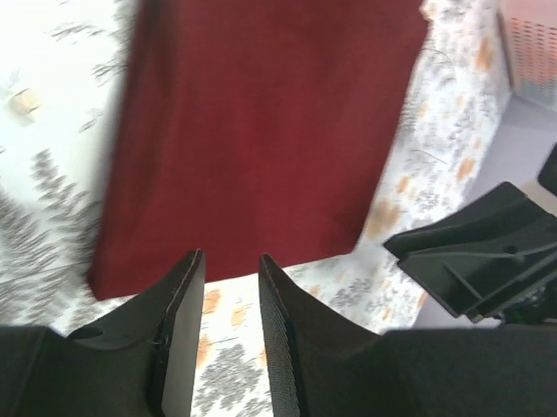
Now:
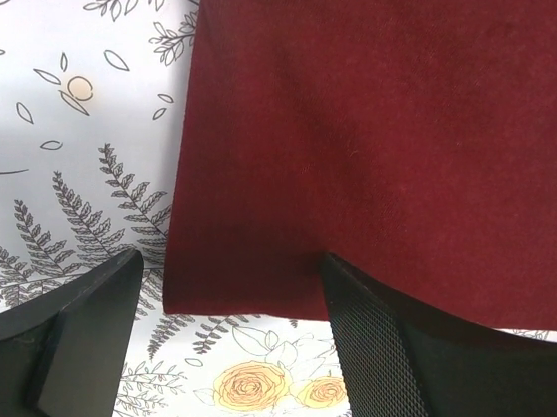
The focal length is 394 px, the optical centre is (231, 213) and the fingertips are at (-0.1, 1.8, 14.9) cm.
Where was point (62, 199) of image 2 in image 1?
out of view
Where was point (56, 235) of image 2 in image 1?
out of view
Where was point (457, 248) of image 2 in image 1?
[270, 213]
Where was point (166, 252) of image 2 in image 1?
[92, 249]
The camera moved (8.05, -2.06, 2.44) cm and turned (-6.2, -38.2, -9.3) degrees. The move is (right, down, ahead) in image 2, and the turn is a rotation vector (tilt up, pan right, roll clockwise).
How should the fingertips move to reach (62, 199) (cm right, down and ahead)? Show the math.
Match in image 1: out of view, so can't triangulate
Estimated depth ≈ 13.6 cm
Right of the camera = (x - centre x) × depth / focal length = (62 - 231) × 13.6 / 394 = -5.8 cm
Down from the camera = (y - centre y) × depth / focal length = (199 - 213) × 13.6 / 394 = -0.5 cm
Offset = (right, down, depth) - fingertips = (-5.8, -0.5, 13.6) - (-0.1, 1.8, 14.9) = (-5.7, -2.3, -1.3) cm
Between the fingers? no
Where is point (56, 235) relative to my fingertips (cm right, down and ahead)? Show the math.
Match in image 1: out of view, so can't triangulate
Estimated depth ≈ 14.2 cm
Right of the camera = (x - centre x) × depth / focal length = (56 - 231) × 14.2 / 394 = -6.3 cm
Down from the camera = (y - centre y) × depth / focal length = (235 - 213) × 14.2 / 394 = 0.8 cm
Offset = (right, down, depth) - fingertips = (-6.3, 0.8, 14.2) - (-0.1, 1.8, 14.9) = (-6.2, -1.0, -0.7) cm
Between the fingers? no
